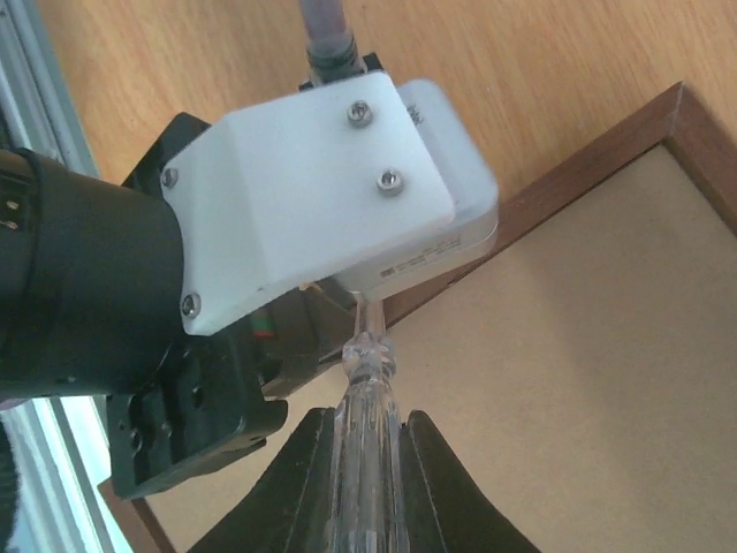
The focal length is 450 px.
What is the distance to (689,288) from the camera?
187 millimetres

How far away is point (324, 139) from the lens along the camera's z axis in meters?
0.099

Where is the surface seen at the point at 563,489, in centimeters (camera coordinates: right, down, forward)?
(8.9, 9.6, 20.1)

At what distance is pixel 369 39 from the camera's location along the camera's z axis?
0.711 feet

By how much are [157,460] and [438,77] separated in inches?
7.46

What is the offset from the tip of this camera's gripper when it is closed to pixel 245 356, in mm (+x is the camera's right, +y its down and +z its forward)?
(-29, -14, 12)

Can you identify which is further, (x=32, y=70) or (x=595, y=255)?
(x=32, y=70)

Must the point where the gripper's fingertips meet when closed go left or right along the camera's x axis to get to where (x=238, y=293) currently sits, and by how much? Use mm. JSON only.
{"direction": "left", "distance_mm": 28}

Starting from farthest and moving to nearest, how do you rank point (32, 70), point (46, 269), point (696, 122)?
point (32, 70) → point (696, 122) → point (46, 269)

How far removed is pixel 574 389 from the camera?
0.199m

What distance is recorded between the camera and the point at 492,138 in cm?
20.5

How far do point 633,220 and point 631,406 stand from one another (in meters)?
0.080

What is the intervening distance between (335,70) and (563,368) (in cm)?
16.0

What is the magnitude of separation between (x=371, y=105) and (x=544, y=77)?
0.136 meters

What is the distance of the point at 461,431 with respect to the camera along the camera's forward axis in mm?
210

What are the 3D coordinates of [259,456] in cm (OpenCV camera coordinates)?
(-5.5, 9.5, 23.3)

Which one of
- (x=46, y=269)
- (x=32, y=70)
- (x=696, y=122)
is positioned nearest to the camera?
(x=46, y=269)

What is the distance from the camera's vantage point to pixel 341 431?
0.251 ft

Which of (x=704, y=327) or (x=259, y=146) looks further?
(x=704, y=327)

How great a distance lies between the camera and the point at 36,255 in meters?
0.089

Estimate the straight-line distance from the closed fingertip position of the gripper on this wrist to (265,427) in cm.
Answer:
2.6

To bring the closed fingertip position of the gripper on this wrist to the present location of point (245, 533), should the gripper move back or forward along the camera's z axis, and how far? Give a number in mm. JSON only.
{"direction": "back", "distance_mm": 44}

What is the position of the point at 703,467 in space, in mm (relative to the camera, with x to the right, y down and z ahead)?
(142, 81, 188)

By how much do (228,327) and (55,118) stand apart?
0.242 m

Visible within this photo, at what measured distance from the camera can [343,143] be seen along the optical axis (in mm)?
98

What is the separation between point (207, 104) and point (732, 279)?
25.7cm
